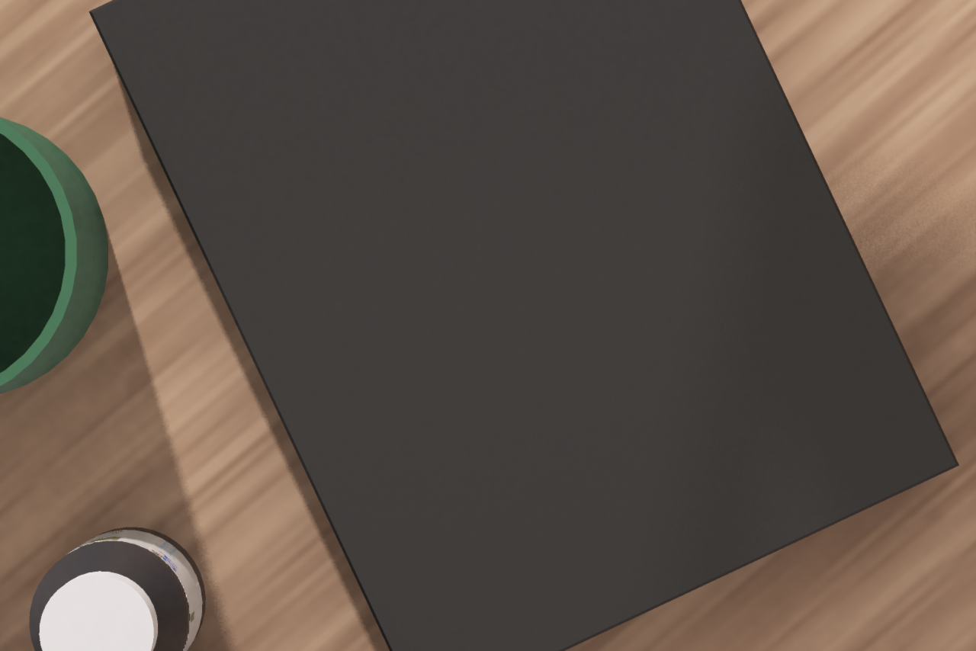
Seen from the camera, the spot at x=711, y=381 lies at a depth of 43 inches.
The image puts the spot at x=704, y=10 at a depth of 43 inches.
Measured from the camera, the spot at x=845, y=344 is 43 inches away.
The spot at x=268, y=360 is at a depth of 43 inches.
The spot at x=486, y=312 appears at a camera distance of 43 inches.
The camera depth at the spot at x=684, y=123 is 43 inches.
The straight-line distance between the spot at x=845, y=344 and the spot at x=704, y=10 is 4 inches.
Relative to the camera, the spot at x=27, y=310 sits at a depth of 44 inches.
